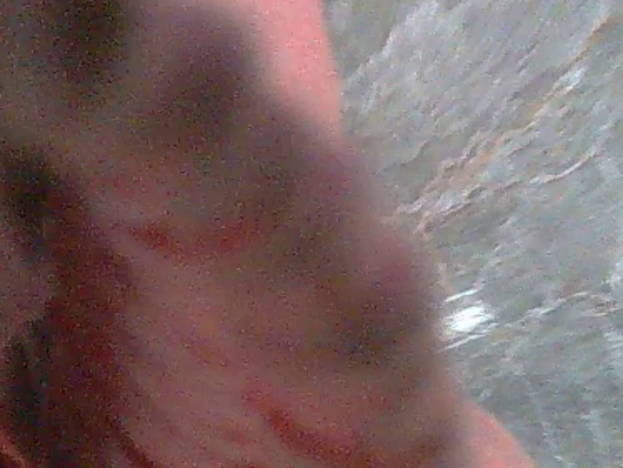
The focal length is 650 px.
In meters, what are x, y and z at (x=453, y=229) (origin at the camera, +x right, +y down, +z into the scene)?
(0.023, -0.001, 0.109)

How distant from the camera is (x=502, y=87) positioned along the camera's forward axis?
0.336ft

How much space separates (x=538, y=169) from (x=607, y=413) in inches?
2.04

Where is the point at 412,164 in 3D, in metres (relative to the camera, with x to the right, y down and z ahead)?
(0.015, -0.011, 0.104)

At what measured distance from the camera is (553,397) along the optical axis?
0.123 meters

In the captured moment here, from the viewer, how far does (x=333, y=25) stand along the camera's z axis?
0.096 meters

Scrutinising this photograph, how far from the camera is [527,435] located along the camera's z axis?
12.5 centimetres

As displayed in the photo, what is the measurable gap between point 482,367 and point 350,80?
5.6 cm

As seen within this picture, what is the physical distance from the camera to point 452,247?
11.0 centimetres

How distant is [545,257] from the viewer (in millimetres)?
113

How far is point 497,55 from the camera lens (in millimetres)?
101

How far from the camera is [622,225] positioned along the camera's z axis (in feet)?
0.370

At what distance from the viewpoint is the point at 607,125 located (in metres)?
0.107

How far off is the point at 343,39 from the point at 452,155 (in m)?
0.025

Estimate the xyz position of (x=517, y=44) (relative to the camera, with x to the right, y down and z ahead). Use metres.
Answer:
(0.030, -0.028, 0.101)
